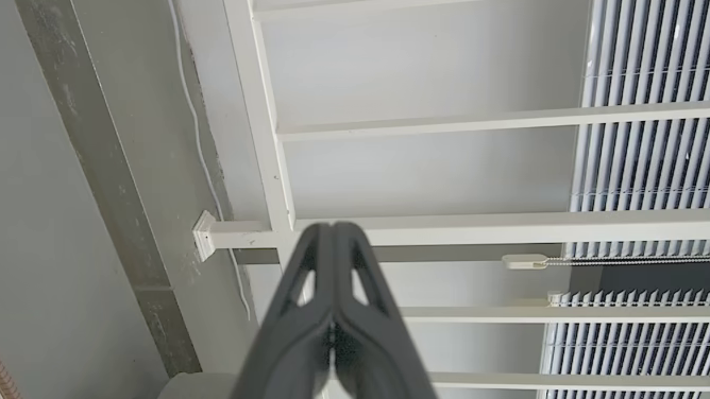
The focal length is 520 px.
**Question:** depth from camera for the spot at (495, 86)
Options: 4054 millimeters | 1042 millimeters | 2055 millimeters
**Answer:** 1042 millimeters

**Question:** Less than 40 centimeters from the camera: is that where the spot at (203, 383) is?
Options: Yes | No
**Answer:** No

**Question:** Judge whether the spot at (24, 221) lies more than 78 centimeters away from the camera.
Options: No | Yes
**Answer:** No

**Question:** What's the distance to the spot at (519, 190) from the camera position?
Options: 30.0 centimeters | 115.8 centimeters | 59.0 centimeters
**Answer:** 115.8 centimeters

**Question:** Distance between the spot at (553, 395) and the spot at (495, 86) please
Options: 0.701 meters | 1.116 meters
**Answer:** 0.701 meters

